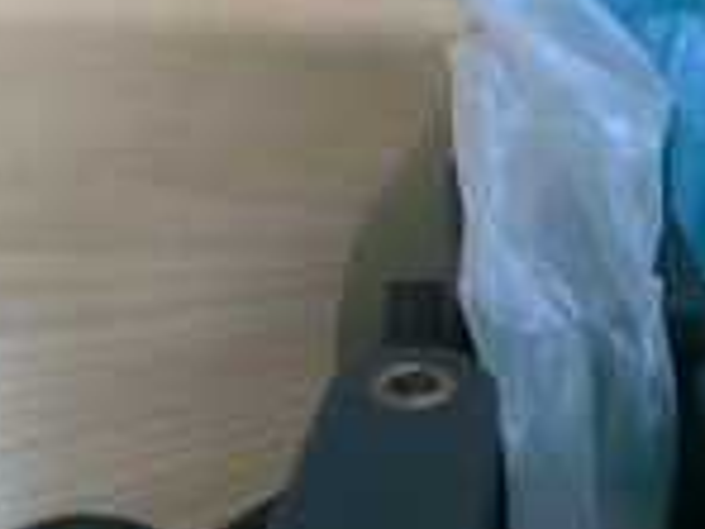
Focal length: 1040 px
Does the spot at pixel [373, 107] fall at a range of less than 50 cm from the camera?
yep

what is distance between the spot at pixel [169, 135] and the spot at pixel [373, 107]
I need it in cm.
I'd say 5.0 cm.

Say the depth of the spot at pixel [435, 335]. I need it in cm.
9.4 cm from the camera.

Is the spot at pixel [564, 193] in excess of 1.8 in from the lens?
yep

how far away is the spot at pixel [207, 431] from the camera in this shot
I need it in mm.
The spot at pixel [207, 431] sits about 179 mm away.

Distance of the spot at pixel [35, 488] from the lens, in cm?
Its depth is about 16.2 cm.

